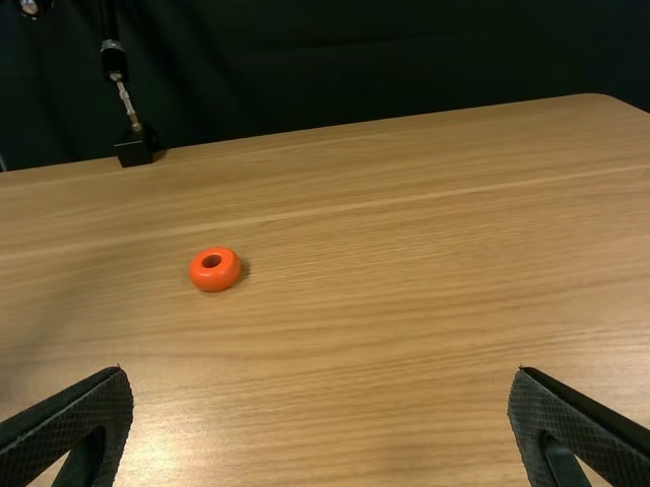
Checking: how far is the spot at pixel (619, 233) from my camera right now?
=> 33.4 cm
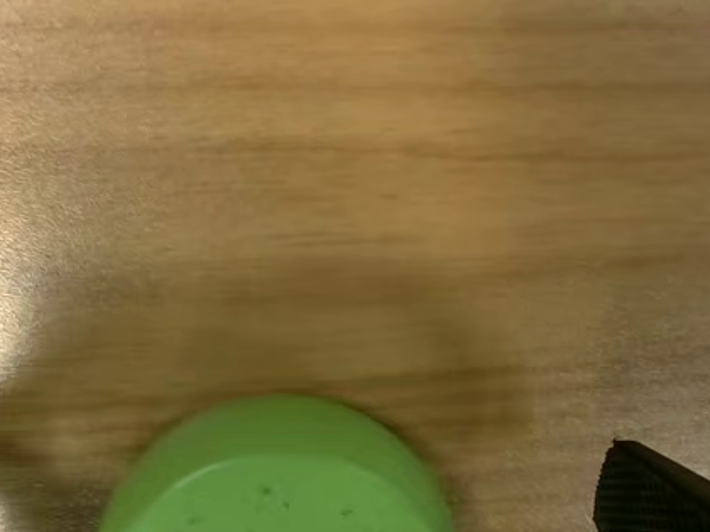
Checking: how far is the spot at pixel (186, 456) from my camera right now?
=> 8.9 cm
